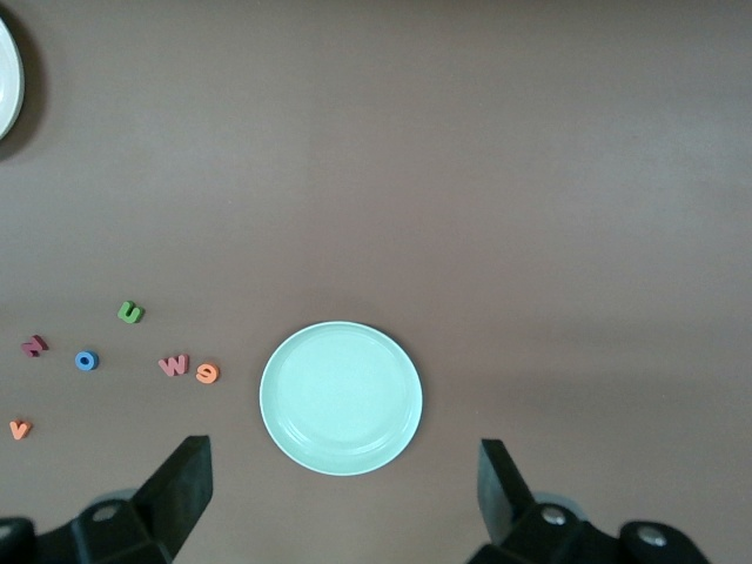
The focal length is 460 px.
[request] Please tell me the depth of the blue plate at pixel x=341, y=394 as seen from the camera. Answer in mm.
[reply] 570
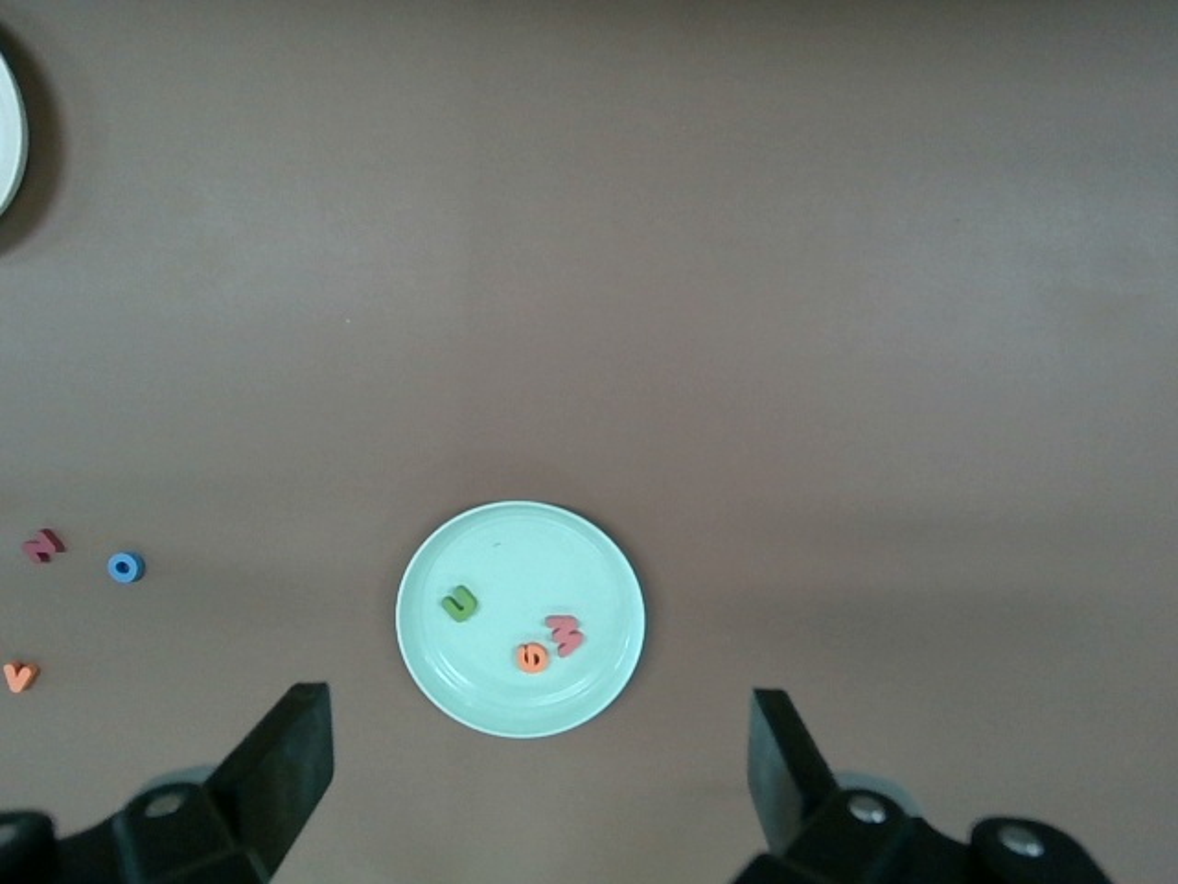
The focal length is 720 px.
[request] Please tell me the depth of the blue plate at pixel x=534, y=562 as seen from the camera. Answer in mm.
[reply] 577
